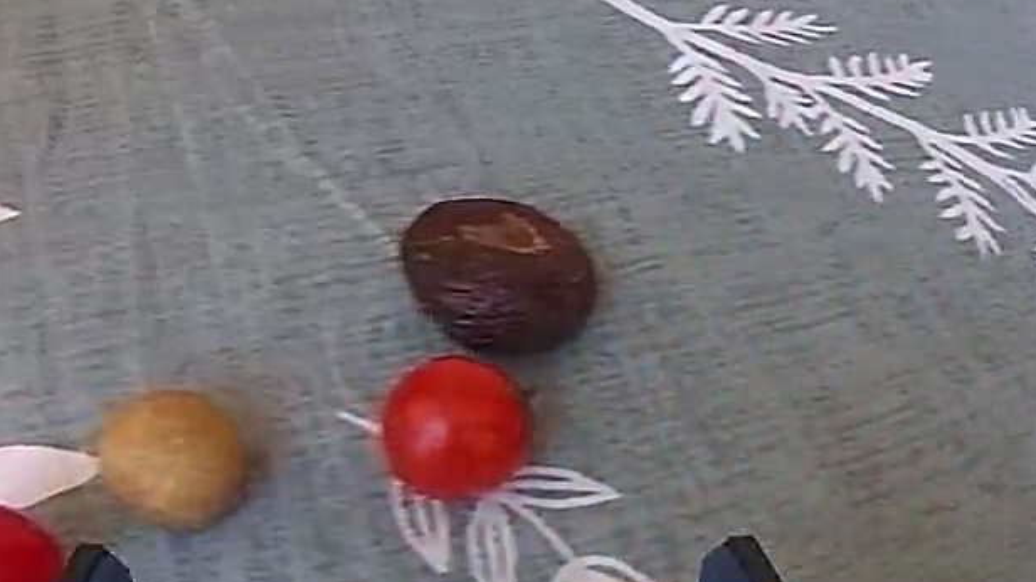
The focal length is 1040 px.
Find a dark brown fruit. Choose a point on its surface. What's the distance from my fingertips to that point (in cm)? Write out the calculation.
Where the fingertips would meet: pixel (412, 560), depth ≈ 13.1 cm
Dark brown fruit: pixel (495, 268), depth ≈ 20.8 cm
Forward = object depth − fingertip depth = 20.8 − 13.1 = 7.7 cm
Right of the fingertips ≈ 1.7 cm
Down from the fingertips ≈ -3.9 cm
Distance = √(forward² + right² + down²) = √(7.7² + 1.7² + (-3.9)²) = 8.8 cm
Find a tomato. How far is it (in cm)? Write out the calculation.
Location: (448, 421)
Edge pixels: (380, 428), (530, 428)
Apparent size = 530 − 380 = 150 px
Physical size ≈ 2.7 cm
Depth = focal length × physical size ÷ apparent size = 1040 × 2.7 ÷ 150 = 18.7 cm
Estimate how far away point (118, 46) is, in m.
0.290
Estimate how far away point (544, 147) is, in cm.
26.5
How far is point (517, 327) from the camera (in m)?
0.206
